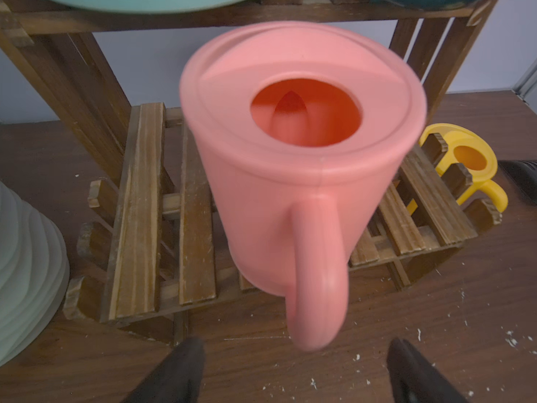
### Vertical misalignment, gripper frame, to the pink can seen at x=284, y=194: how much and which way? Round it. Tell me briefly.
6cm up in the tool frame.

